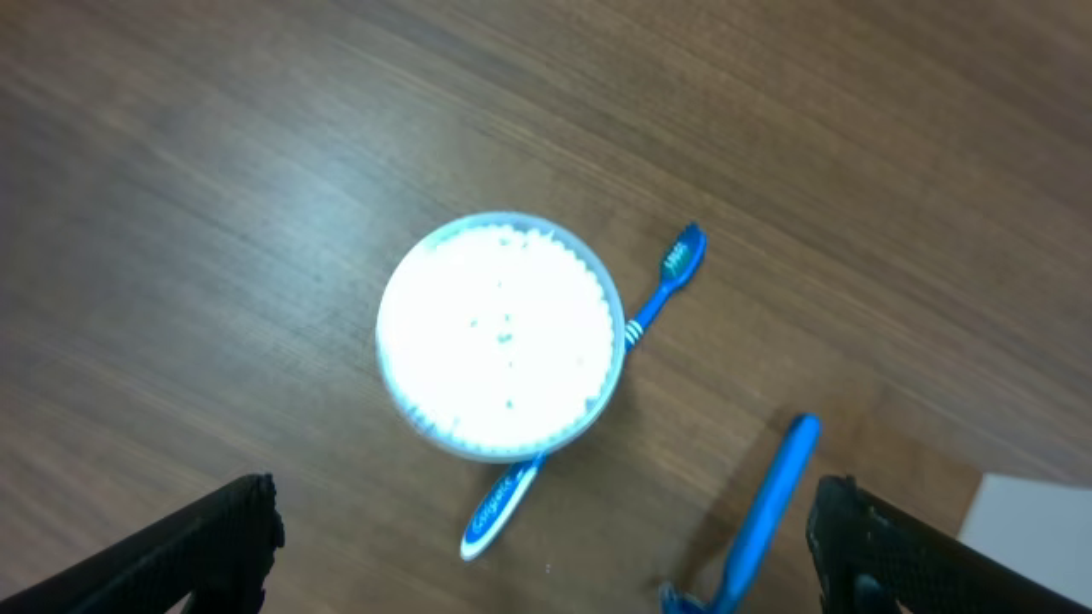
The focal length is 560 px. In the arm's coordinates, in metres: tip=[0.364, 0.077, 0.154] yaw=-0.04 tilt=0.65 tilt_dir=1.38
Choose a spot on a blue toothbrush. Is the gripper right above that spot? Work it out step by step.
Blue toothbrush: at (679, 263)
Spot straight below the gripper: (511, 459)
Gap right in the image ≈ 0.083 m
Gap up in the image ≈ 0.085 m
Image right, in the arm's axes = (cos(yaw), sin(yaw)) = (cos(-0.04), sin(-0.04)) = (0.999, -0.040)
Image up, in the arm's axes = (-sin(yaw), cos(yaw)) = (0.040, 0.999)
Move = gap right · image right + gap up · image up = 0.083 · (0.999, -0.040) + 0.085 · (0.040, 0.999) = (0.086, 0.082) m
New position = tip + move = (0.364, 0.077) + (0.086, 0.082) = (0.450, 0.159) m
Length of the move = √(0.086² + 0.082²) = 0.119 m
Lined up (within 0.02 m)? 0.119 ≥ 0.02, so no
